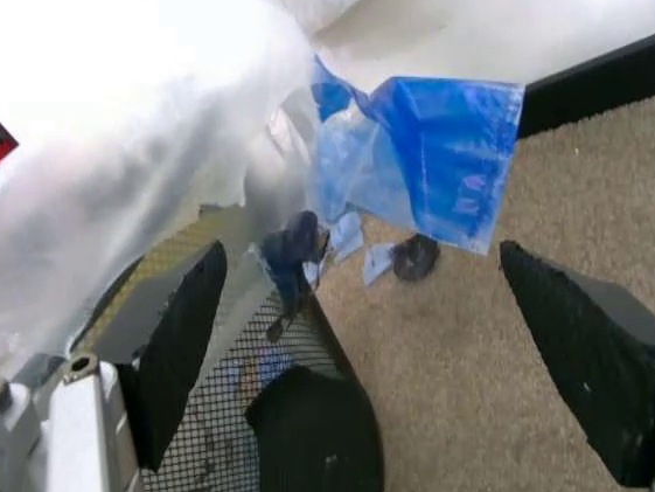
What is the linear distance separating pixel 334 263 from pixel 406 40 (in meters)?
0.229

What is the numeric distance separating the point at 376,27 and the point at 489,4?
12.1cm

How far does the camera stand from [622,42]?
392 millimetres

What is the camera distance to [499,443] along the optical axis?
30.1cm

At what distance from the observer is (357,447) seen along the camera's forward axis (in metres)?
0.348

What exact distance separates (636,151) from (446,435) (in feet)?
0.935

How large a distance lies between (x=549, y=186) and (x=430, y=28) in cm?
18.4

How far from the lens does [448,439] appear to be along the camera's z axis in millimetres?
324

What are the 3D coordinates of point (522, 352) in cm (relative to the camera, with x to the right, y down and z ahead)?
(17.1, 7.0, 32.9)

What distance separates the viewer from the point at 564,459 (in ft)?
0.891

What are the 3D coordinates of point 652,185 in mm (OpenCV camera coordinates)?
(301, -42, 348)

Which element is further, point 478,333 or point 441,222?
point 478,333

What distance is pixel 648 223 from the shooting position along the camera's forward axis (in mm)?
331

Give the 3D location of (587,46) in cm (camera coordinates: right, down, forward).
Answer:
(27.6, -15.9, 40.0)

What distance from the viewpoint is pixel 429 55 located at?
0.444 meters

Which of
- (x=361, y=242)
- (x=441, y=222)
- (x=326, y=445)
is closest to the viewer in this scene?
(x=441, y=222)

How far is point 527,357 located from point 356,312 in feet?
0.630

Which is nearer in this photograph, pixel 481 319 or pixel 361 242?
pixel 481 319

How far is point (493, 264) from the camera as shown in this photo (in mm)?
389

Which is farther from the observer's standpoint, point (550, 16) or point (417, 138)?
point (550, 16)

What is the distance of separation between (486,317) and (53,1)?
2.129 feet

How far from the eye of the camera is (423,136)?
207mm

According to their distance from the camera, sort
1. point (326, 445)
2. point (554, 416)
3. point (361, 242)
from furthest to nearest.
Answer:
point (361, 242)
point (326, 445)
point (554, 416)
